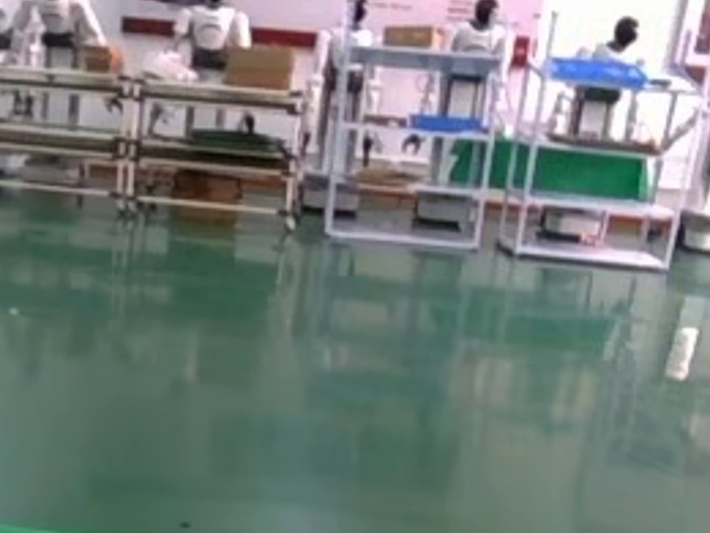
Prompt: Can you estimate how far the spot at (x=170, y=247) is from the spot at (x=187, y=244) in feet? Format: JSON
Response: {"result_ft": 0.3}

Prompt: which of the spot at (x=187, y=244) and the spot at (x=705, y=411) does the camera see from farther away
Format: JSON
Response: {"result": "spot at (x=187, y=244)"}

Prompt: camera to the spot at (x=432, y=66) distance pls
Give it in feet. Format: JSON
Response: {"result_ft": 16.2}

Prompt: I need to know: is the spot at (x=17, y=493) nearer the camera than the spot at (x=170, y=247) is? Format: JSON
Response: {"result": true}

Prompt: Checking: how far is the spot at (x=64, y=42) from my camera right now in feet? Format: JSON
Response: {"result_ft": 16.5}

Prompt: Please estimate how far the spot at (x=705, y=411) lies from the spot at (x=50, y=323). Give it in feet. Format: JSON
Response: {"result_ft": 6.5}

